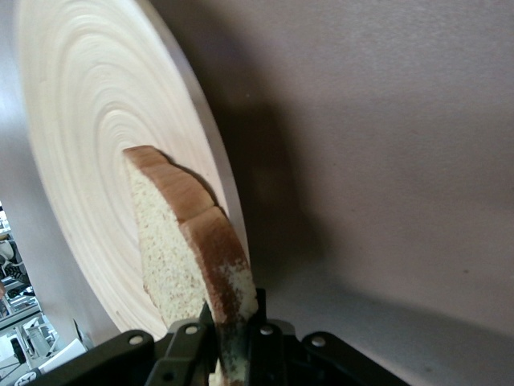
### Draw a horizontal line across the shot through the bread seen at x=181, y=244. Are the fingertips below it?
Yes

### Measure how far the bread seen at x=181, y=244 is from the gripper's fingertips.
Approx. 5.5 centimetres

